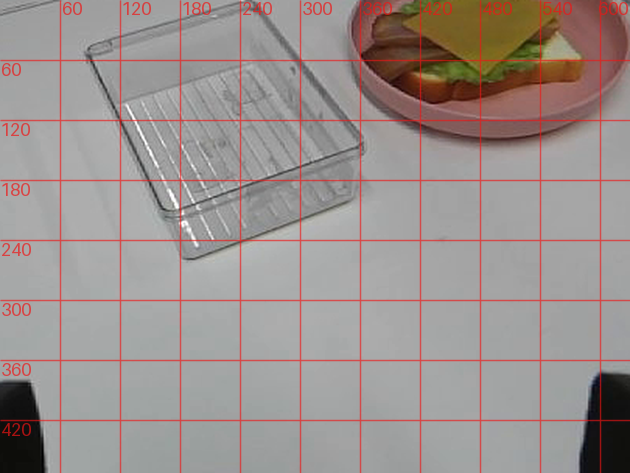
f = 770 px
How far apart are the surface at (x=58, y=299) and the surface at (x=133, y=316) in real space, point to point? Roughly 4.9 cm
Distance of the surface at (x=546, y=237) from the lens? Roughly 48.0 cm
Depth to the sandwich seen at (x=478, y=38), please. Roughly 55.9 cm
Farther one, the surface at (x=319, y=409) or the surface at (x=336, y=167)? The surface at (x=336, y=167)
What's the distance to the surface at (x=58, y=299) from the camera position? Roughly 46.1 cm
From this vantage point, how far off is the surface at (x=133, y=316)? Roughly 45.1 cm
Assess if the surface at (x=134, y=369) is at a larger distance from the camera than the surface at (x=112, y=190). No
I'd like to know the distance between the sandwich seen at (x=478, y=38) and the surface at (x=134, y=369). Roughly 33.6 cm
